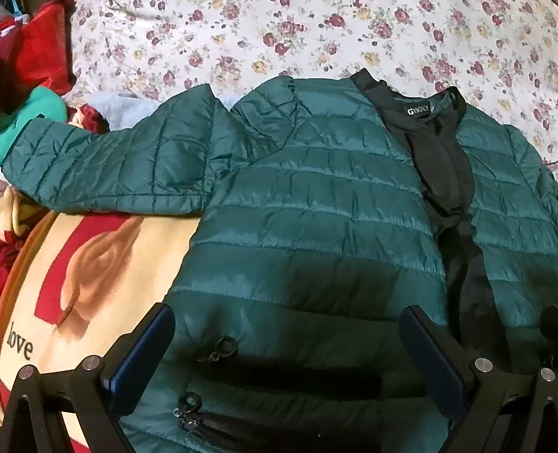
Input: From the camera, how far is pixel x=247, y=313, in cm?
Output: It's about 16.4 centimeters away.
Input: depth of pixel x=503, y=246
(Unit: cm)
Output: Somewhere near 20.6 centimeters.
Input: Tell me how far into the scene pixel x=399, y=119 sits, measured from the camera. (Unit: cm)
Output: 29.5 centimeters or so.
